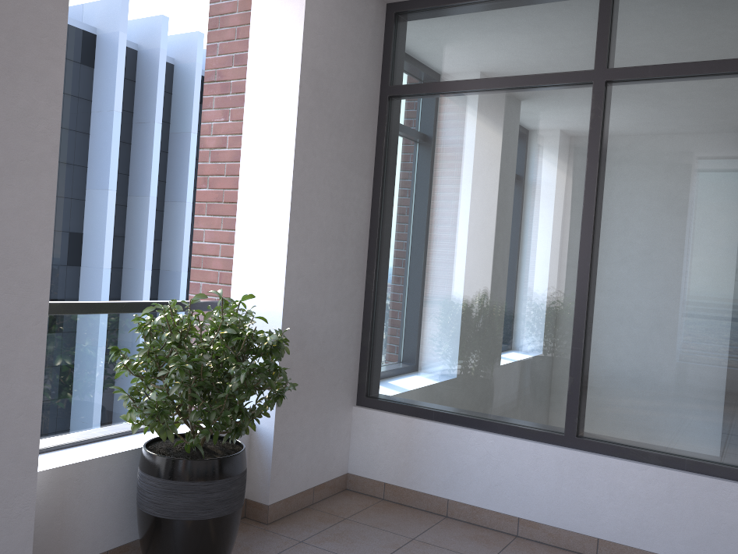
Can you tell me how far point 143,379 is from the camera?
2.84 metres

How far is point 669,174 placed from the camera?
131 inches

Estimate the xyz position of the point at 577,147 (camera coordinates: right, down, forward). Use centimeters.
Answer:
(106, -66, 355)

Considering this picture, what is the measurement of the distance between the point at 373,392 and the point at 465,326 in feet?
2.35

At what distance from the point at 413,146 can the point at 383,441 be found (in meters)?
1.72

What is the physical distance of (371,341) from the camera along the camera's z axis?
4130mm

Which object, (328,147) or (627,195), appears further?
(328,147)

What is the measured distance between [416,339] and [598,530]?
136cm

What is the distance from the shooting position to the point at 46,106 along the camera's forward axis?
2282 millimetres

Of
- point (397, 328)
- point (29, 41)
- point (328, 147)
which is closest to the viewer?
point (29, 41)

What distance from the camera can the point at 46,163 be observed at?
2.29 m

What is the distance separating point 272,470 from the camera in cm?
348

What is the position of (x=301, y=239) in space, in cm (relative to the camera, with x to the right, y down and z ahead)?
(-35, -19, 356)

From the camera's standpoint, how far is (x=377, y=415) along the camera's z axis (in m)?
4.03

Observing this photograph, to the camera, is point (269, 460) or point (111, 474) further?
point (269, 460)

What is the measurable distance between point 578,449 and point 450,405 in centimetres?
73

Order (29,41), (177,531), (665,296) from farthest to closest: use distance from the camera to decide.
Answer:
1. (665,296)
2. (177,531)
3. (29,41)

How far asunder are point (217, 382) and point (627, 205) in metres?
2.14

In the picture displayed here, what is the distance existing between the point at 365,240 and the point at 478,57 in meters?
1.21

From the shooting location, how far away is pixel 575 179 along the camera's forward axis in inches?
140

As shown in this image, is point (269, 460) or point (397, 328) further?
point (397, 328)

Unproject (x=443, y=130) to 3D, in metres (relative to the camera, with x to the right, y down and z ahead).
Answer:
(0.42, -0.83, 3.93)

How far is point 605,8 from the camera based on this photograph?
347cm
